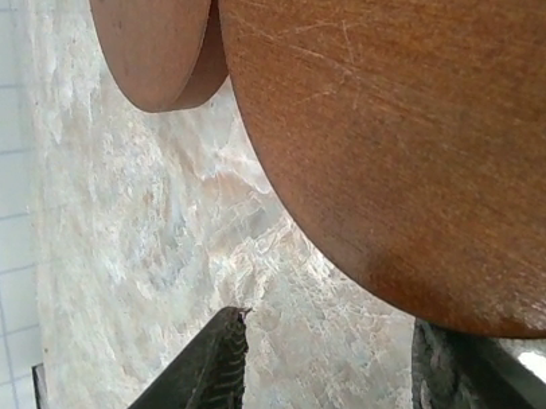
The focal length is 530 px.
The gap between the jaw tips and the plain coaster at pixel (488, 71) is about two inches.
